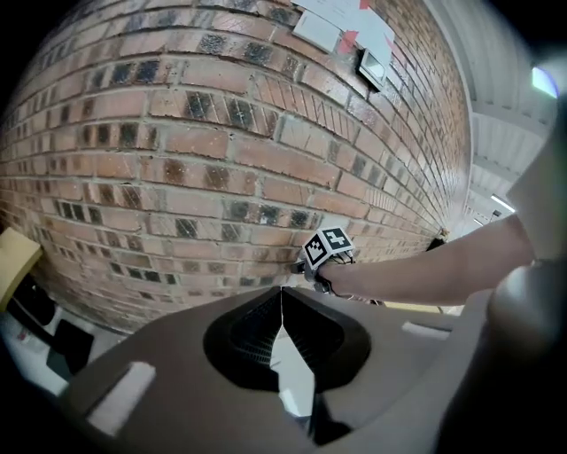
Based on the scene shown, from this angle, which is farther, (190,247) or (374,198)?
(374,198)

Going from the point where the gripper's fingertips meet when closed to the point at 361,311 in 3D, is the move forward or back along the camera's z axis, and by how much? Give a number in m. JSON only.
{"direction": "back", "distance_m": 0.048}

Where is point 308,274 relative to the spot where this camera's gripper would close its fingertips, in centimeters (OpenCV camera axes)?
(4.9, 6.1, 18.7)

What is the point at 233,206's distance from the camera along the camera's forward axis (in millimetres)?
268

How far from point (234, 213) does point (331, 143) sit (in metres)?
0.264

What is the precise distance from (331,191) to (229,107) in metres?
0.286

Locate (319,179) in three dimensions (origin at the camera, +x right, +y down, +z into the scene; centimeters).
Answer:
(8.2, -10.7, 29.7)

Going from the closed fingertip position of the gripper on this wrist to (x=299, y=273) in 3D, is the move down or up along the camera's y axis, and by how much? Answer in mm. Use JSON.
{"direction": "down", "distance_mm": 82}

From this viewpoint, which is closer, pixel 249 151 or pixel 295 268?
pixel 249 151

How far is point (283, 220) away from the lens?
32.4 centimetres

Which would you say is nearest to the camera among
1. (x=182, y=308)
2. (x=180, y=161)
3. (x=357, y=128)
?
(x=180, y=161)

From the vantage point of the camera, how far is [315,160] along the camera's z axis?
270 millimetres

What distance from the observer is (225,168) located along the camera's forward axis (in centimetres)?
22.5

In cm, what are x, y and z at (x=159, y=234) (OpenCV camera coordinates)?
(-28.1, 2.1, 23.8)

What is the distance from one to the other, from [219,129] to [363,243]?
602 millimetres

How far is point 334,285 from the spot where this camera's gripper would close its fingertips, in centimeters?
17.4

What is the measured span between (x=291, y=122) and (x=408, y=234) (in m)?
0.981

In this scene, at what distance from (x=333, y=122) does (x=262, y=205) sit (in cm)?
23.8

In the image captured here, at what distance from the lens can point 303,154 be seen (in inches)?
10.11

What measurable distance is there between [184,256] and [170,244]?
48 mm

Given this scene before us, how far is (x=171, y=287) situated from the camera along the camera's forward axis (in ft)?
1.049

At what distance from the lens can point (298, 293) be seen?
0.093 metres

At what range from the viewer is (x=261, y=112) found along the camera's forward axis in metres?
0.192

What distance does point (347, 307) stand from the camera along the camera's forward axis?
0.070m

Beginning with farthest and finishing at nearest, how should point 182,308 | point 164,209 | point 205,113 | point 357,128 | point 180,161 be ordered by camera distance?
1. point 182,308
2. point 357,128
3. point 164,209
4. point 180,161
5. point 205,113

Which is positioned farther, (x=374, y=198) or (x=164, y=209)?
(x=374, y=198)

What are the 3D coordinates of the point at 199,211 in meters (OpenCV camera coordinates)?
(-0.174, -0.029, 0.249)
